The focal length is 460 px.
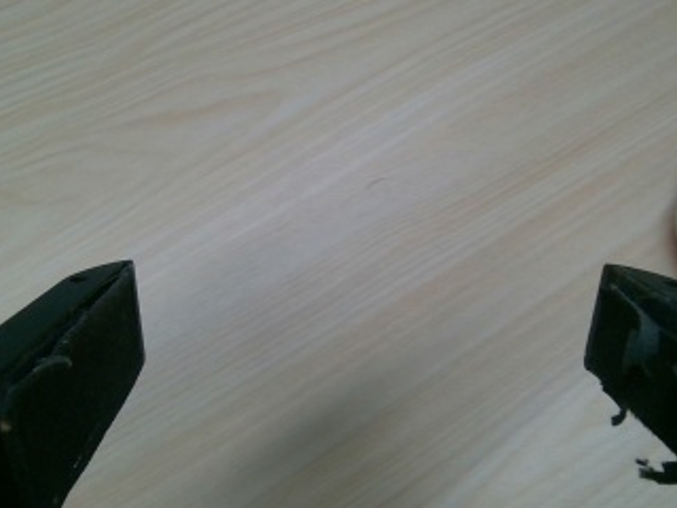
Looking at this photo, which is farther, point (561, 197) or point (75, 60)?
point (75, 60)

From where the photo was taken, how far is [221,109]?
0.676ft

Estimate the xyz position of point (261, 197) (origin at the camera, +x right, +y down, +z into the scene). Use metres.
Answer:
(-0.032, -0.023, 0.191)

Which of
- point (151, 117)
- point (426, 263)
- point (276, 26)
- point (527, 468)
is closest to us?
point (527, 468)

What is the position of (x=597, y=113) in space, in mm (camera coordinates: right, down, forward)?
(117, -64, 211)

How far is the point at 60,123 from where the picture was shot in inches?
7.86

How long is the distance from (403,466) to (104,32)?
0.768 ft

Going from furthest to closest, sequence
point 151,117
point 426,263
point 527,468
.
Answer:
1. point 151,117
2. point 426,263
3. point 527,468

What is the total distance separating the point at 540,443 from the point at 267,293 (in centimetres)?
10.7

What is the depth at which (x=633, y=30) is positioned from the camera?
0.767ft

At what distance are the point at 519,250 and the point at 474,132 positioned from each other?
0.058 meters

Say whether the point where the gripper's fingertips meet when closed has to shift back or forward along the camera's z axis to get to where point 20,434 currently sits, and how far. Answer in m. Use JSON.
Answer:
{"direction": "back", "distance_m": 0.058}

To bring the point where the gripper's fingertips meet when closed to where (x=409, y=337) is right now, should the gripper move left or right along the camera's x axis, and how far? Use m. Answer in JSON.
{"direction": "right", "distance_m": 0.020}

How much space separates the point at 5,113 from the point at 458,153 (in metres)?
0.202

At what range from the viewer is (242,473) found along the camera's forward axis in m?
0.148

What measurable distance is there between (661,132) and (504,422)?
0.494 feet

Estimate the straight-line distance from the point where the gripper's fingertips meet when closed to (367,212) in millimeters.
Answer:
76

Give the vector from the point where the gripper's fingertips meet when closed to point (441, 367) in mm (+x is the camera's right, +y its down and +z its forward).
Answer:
(30, 32, 48)

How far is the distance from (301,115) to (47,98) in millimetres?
117

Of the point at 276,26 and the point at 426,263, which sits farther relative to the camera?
the point at 276,26

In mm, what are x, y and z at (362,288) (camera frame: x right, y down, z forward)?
(9, 13, 175)

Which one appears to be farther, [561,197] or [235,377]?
[561,197]

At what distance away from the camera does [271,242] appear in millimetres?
183

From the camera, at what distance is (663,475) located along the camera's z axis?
5.93 inches

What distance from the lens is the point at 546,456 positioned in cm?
15.2

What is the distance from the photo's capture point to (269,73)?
0.697ft

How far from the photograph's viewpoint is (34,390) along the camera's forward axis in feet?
0.192
